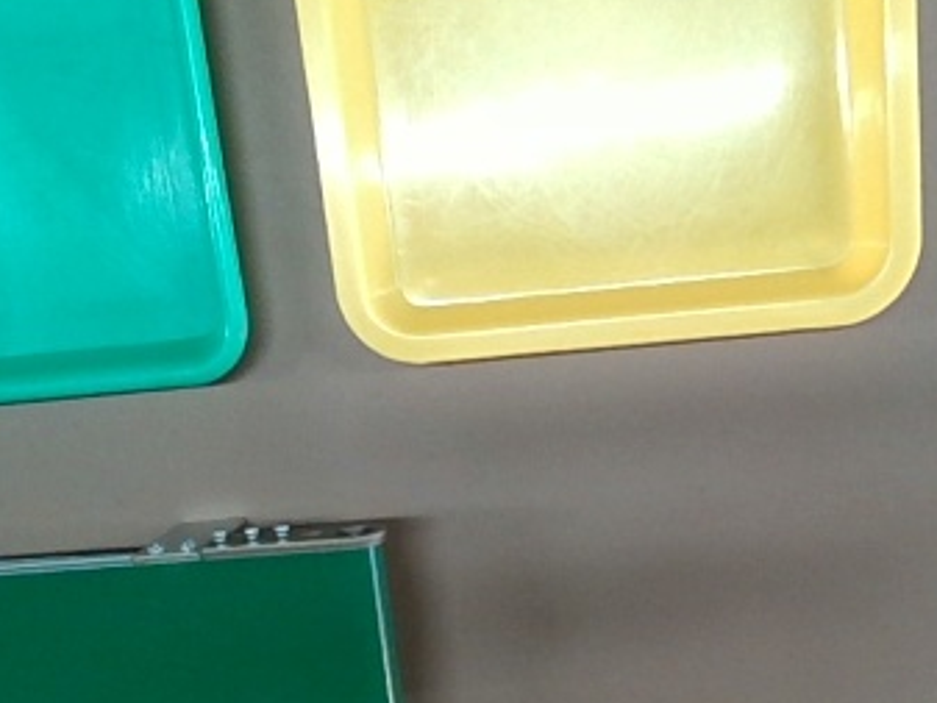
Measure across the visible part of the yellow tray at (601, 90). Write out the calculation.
Real span ≈ 26.7 cm
Edge pixels: (310, 95), (919, 81)
Span in pixels = √((919 − 310)² + (95 − 81)²) = 609 px
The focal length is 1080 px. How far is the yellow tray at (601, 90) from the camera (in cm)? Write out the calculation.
Distance = focal length × real span ÷ span in pixels = 1080 × 26.7 ÷ 609 = 47.3 cm
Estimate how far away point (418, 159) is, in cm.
50.6
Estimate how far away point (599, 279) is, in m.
0.514
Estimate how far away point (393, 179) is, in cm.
50.8
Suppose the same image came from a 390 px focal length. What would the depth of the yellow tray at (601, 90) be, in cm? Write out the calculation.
Distance = focal length × real span ÷ span in pixels = 390 × 26.7 ÷ 609 = 17.1 cm
